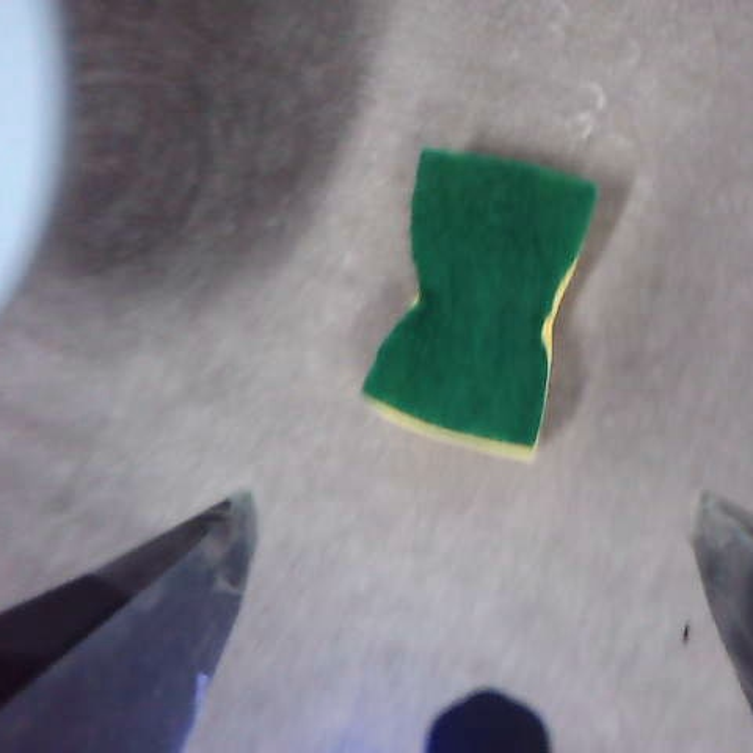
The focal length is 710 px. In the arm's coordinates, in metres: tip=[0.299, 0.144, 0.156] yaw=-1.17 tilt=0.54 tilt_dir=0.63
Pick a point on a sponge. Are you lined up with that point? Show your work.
Sponge: pixel (458, 372)
Spot straight below the gripper: (523, 497)
Offset right in the picture ≈ -0.021 m
Offset up in the picture ≈ 0.044 m
Picture right, in the arm's axes = (cos(yaw), sin(yaw)) = (cos(-1.17), sin(-1.17)) = (0.390, -0.921)
Picture up, in the arm's axes = (-sin(yaw), cos(yaw)) = (0.921, 0.390)
Move = offset right × picture right + offset up × picture up = -0.021 × (0.390, -0.921) + 0.044 × (0.921, 0.390) = (0.032, 0.037) m
Target = tip + move = (0.299, 0.144) + (0.032, 0.037) = (0.331, 0.181) m
Length of the move = √(0.032² + 0.037²) = 0.049 m
Lined up (within 0.02 m)? 0.049 ≥ 0.02, so no
